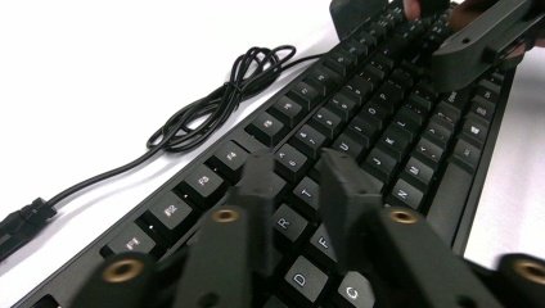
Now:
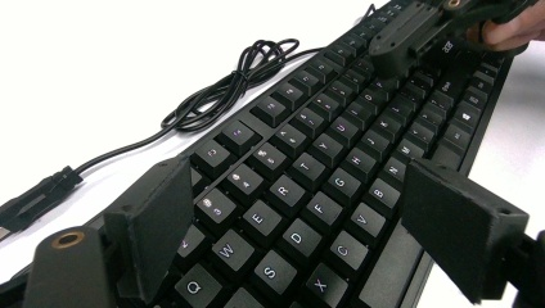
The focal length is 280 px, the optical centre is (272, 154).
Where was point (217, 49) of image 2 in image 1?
[208, 57]
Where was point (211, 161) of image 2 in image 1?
[202, 190]
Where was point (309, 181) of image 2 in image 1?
[312, 210]
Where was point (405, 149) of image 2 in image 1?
[414, 169]
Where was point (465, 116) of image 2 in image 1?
[474, 129]
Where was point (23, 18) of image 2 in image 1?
out of view
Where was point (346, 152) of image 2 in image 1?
hidden
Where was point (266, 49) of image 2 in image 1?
[261, 56]
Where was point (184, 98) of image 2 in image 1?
[172, 112]
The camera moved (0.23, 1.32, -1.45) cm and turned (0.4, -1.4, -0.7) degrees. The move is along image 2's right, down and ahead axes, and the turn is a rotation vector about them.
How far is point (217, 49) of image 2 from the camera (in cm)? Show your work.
Same point in image 1: (208, 57)
Lens distortion: small
With the camera's turn undone = (208, 57) rotated by (-0.4, 1.4, 0.7) degrees = (216, 59)
Shift in y = 59 - 49 = 10 px
Pixels from centre = 59 - 154 = -95 px
Depth = (focal length * move down - pixels from centre * move ahead) / shift = (280 * 1.32 - (-95) * (-1.45)) / 10 = (369.6 - 137.75) / 10 = 231.85 / 10 = 23.2 cm
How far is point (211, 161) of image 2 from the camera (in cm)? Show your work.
Same point in image 1: (202, 190)
Lens distortion: small
With the camera's turn undone = (202, 190) rotated by (-0.4, 1.4, 0.7) degrees = (209, 191)
Shift in y = 191 - 161 = 30 px
Pixels from centre = 191 - 154 = 37 px
Depth = (focal length * move down - pixels from centre * move ahead) / shift = (280 * 1.32 - 37 * (-1.45)) / 30 = (369.6 - (-53.65)) / 30 = 423.25 / 30 = 14.1 cm
